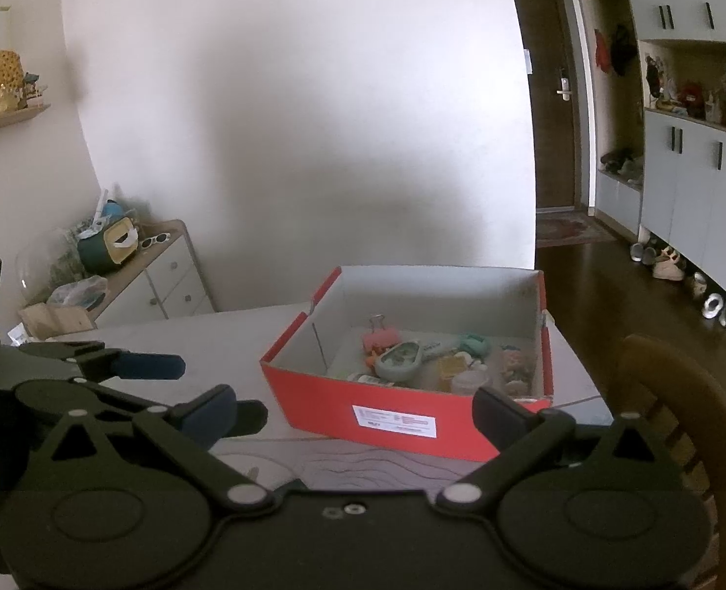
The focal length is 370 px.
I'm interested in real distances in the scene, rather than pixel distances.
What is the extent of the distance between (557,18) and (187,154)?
2.718 meters

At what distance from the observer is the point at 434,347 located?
0.456 meters

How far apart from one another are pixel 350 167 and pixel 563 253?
165.7 centimetres

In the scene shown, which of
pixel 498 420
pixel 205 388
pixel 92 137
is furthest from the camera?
pixel 92 137

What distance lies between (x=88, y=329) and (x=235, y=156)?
71.1cm

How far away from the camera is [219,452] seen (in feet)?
1.243

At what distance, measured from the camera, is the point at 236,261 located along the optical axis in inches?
50.88

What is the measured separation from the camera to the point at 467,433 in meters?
0.295

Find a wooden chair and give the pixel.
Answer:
(683,411)

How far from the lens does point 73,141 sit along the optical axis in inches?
37.80

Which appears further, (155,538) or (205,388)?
(205,388)

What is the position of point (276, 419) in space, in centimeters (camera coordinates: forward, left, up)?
(41.7, 10.5, -15.1)

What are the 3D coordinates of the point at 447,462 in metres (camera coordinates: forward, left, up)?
(0.326, -0.084, -0.165)

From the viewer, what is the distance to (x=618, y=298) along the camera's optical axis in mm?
1602

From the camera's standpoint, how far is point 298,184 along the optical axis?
1.148 metres

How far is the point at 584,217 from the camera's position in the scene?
2.459 m

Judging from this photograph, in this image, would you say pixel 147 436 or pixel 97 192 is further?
pixel 97 192

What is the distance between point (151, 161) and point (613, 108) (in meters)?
2.915

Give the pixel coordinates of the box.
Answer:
(315, 411)
